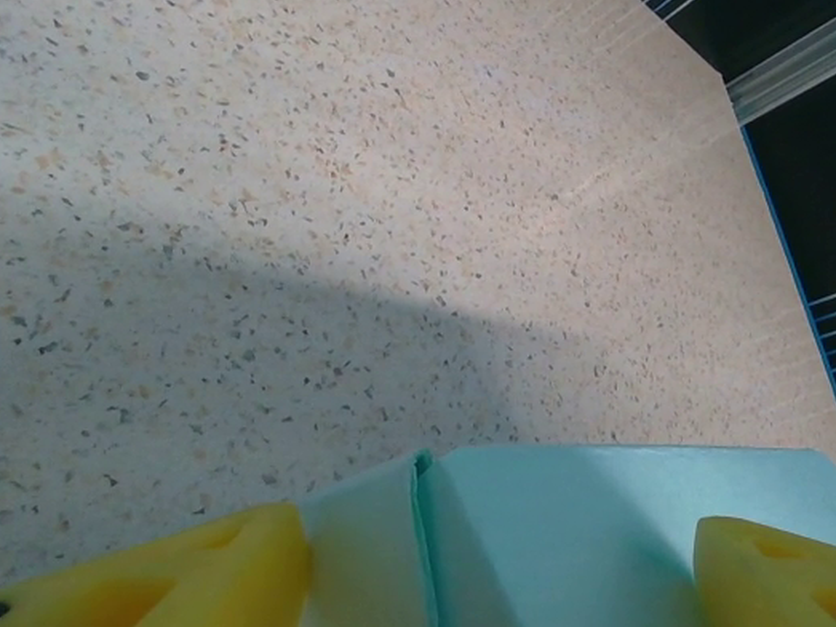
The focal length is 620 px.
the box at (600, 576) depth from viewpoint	83 mm
